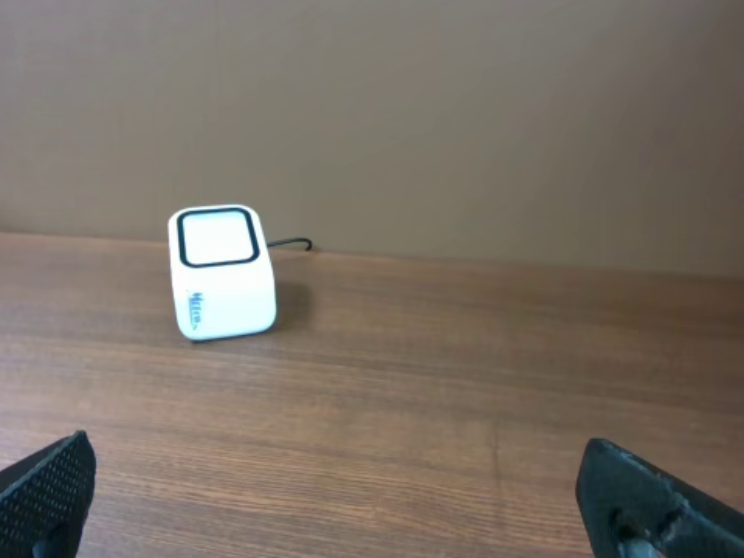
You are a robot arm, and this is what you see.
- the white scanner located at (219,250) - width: 3.4 inches
